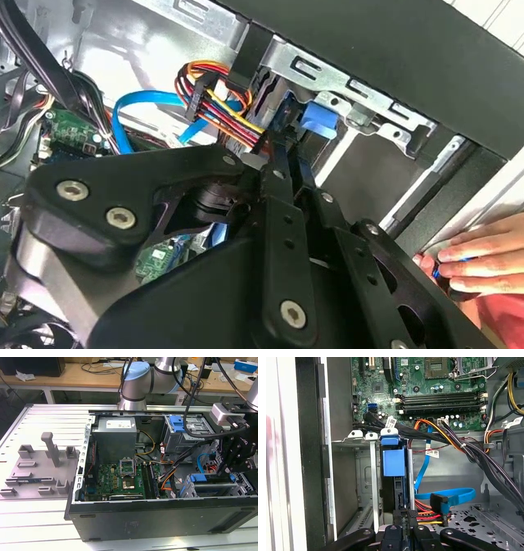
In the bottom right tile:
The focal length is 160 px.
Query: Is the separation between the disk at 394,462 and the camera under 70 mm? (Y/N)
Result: N
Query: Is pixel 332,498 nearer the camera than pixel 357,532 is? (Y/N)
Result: N
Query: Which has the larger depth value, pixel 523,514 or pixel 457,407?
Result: pixel 457,407
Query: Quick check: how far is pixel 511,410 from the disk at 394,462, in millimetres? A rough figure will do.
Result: 238 mm
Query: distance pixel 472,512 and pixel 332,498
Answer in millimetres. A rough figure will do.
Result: 252 mm
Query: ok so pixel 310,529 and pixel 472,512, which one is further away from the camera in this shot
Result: pixel 472,512
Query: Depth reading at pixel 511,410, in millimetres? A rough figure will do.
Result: 265 mm
